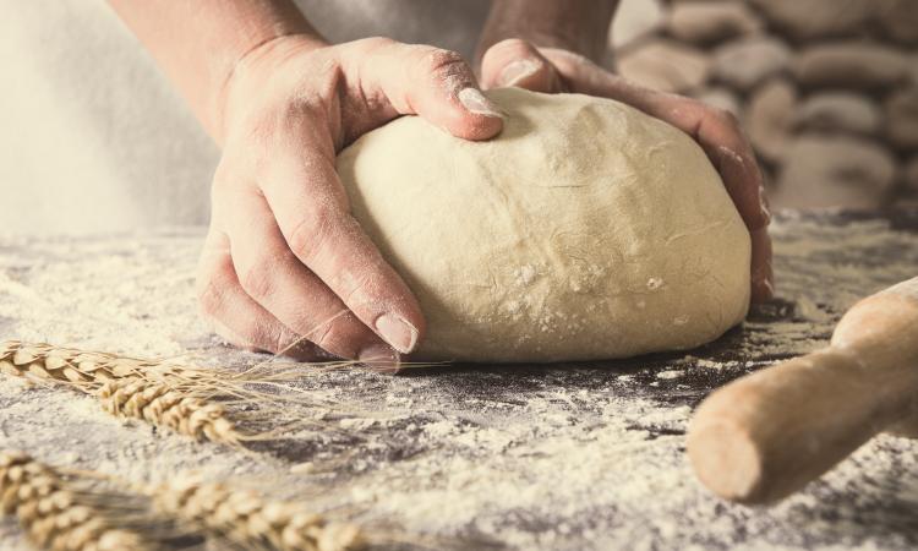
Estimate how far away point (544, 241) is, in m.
0.599
